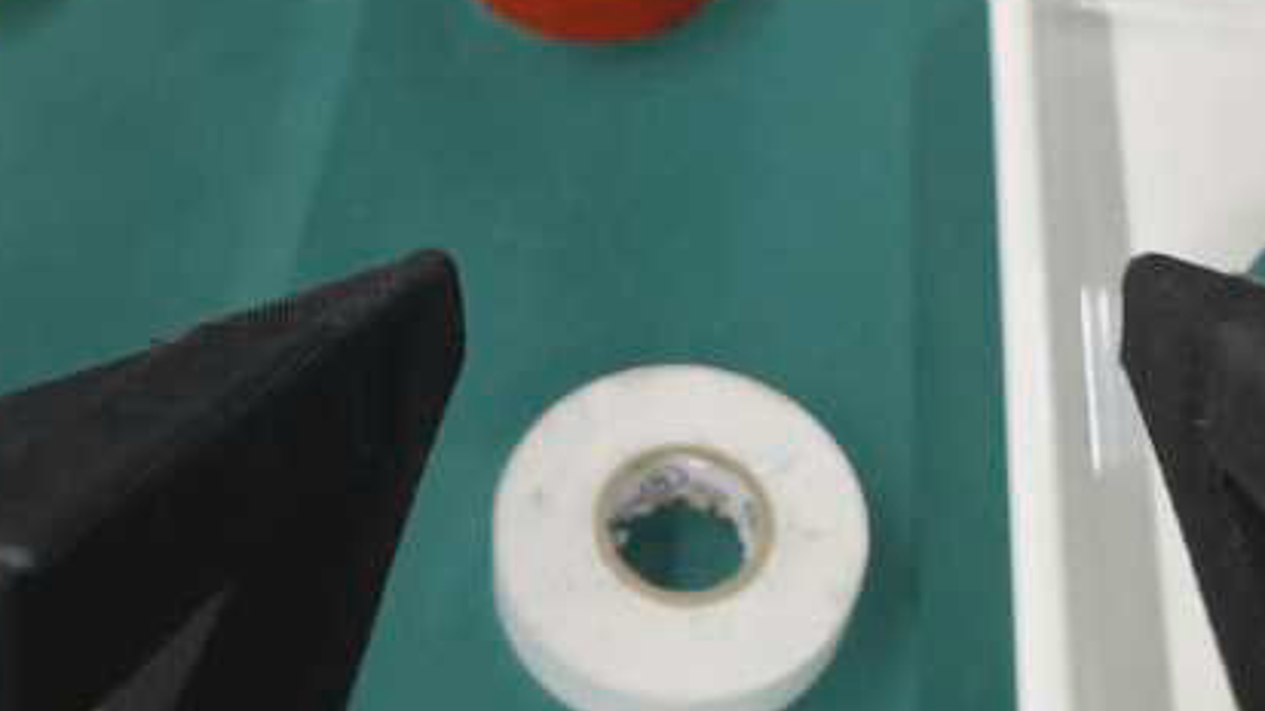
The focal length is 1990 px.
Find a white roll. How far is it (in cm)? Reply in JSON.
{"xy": [647, 660], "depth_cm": 38.7}
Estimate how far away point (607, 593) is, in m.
0.395
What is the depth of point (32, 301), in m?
0.432
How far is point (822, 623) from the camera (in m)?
0.396
